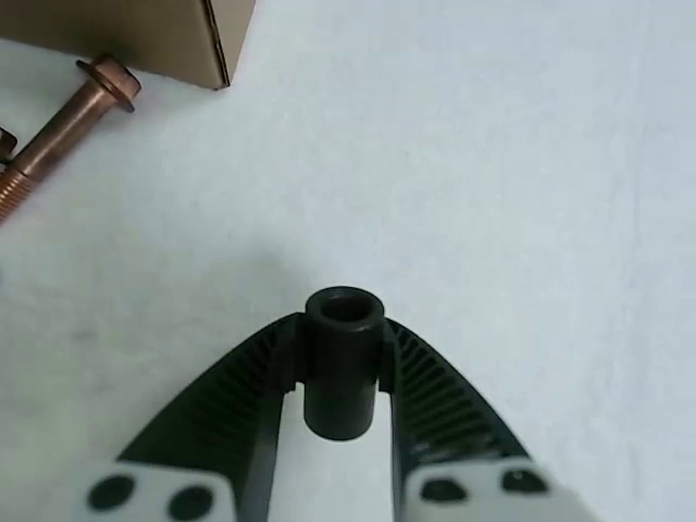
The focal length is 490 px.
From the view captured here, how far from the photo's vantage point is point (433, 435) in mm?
88

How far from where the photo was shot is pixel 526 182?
184 millimetres

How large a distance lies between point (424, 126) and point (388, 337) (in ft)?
0.313

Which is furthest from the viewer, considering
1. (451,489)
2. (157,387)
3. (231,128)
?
(231,128)

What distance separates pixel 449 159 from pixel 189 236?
3.83 inches

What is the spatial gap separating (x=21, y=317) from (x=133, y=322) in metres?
0.034

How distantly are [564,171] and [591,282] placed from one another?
43 mm

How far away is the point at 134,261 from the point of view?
162mm

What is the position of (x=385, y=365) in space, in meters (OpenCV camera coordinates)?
(0.007, 0.026, 0.122)

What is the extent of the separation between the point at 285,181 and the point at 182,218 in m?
0.037

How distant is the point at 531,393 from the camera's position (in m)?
0.166

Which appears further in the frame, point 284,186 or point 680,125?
point 680,125

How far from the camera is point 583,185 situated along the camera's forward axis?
187 millimetres

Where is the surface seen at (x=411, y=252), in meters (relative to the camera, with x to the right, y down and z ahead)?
(0.019, -0.003, 0.173)

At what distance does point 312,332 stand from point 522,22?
16.1 cm

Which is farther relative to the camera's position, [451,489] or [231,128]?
[231,128]

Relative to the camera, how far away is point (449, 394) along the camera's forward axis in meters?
0.100

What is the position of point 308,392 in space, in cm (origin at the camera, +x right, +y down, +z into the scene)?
(-1.3, 3.5, 13.1)

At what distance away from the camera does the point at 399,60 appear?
0.191m

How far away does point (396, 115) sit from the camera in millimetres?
185

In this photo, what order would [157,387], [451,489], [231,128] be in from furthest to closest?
[231,128]
[157,387]
[451,489]

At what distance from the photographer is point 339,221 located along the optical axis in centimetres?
17.3

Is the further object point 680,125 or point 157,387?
point 680,125
